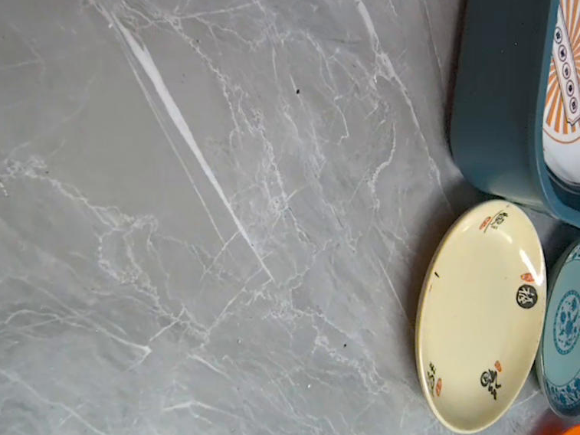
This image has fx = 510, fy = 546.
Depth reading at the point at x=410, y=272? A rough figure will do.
33 cm
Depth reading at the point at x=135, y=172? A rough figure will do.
22 cm
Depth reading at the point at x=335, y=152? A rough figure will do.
28 cm
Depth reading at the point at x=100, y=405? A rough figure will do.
22 cm
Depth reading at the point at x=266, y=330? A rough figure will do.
27 cm
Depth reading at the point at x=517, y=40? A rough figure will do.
29 cm
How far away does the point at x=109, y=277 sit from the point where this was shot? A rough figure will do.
22 cm
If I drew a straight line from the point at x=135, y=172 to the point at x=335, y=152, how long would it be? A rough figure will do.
11 cm
